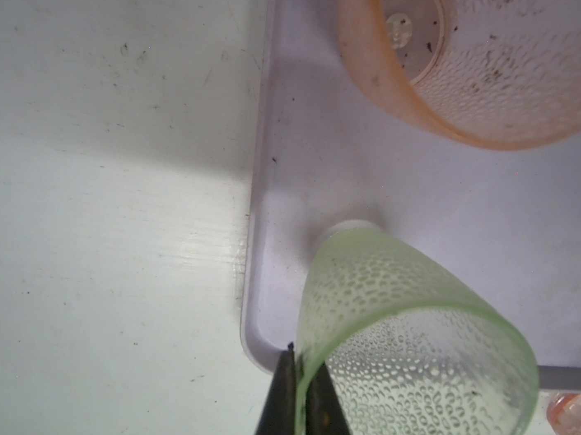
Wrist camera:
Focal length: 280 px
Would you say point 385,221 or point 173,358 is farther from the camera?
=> It's point 173,358.
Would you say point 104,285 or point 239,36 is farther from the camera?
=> It's point 104,285.
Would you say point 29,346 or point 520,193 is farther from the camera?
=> It's point 29,346.
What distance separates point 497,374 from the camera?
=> 9.1 cm, roughly.
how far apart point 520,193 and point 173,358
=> approx 22.4 cm
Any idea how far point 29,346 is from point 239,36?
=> Around 20.5 cm.
